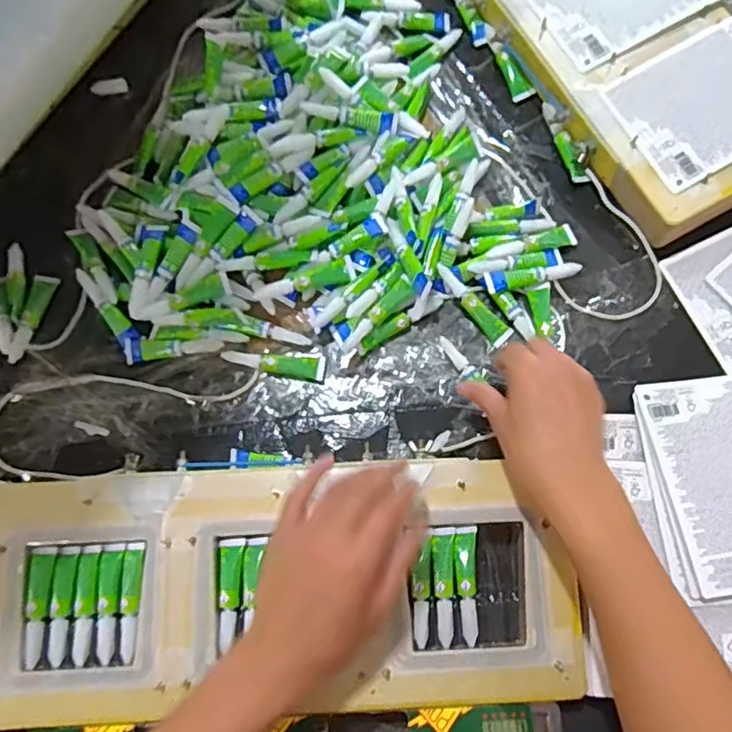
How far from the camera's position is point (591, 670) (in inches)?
15.11

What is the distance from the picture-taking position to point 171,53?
0.632 m

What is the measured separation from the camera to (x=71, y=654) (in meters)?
0.429

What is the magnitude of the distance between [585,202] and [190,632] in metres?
0.471

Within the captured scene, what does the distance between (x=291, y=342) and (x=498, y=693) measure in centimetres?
31.2

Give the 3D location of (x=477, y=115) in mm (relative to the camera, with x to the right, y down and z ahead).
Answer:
(104, -219, 572)

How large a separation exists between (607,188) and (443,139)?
14.8cm

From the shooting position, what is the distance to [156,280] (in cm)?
53.0

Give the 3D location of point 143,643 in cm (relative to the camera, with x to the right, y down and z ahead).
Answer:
(-15.3, 19.5, 42.4)

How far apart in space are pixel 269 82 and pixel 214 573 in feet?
1.387

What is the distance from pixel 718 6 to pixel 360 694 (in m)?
0.636

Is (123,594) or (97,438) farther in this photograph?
(97,438)

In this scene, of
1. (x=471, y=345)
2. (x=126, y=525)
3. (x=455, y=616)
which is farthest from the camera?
(x=471, y=345)

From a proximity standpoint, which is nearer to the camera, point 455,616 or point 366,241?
point 455,616

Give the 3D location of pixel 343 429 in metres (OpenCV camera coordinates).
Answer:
(-0.016, 0.054, 0.501)

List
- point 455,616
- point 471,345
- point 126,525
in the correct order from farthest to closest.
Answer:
point 471,345
point 126,525
point 455,616

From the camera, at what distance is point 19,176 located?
59.6cm

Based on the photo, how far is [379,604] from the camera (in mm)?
358

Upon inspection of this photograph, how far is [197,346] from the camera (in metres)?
0.525

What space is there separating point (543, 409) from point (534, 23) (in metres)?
0.373

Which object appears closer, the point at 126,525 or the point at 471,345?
the point at 126,525

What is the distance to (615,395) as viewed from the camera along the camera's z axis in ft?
1.572

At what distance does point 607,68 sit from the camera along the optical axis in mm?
536
